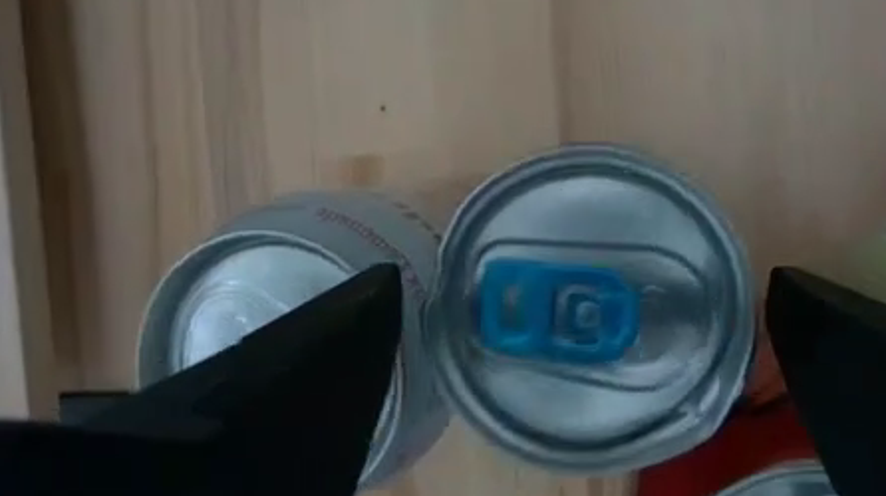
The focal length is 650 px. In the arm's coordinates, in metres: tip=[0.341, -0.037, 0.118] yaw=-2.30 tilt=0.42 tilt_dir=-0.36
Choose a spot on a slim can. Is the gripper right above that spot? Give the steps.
Slim can: at (587, 310)
Spot straight below the gripper: (592, 298)
Offset right in the image ≈ 0.000 m
Offset up in the image ≈ -0.001 m
Image right, in the arm's axes = (cos(yaw), sin(yaw)) = (cos(-2.30), sin(-2.30)) = (-0.666, -0.746)
Image up, in the arm's axes = (-sin(yaw), cos(yaw)) = (0.746, -0.666)
Move = offset right * image right + offset up * image up = 0.000 * (-0.666, -0.746) + (-0.001) * (0.746, -0.666) = (-0.001, 0.001) m
Goal = tip + move = (0.341, -0.037) + (-0.001, 0.001) = (0.340, -0.036) m
Length of the move = sqrt((-0.001)^2 + 0.001^2) = 0.001 m
Lined up (within 0.02 m)? 0.001 < 0.02, so yes
